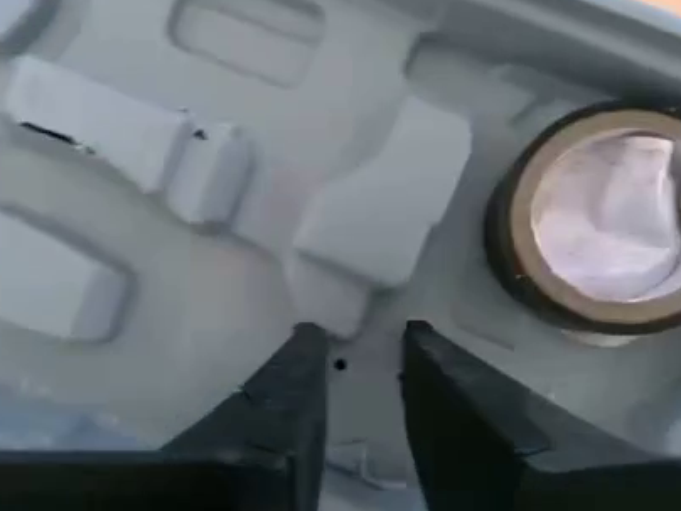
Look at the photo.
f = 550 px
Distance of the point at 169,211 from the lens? 11.9 centimetres
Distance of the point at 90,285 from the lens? 12.0 centimetres
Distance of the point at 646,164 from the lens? 10.4 centimetres
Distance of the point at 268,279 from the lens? 11.8 centimetres
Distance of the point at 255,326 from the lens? 11.8 centimetres
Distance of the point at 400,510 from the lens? 11.3 centimetres
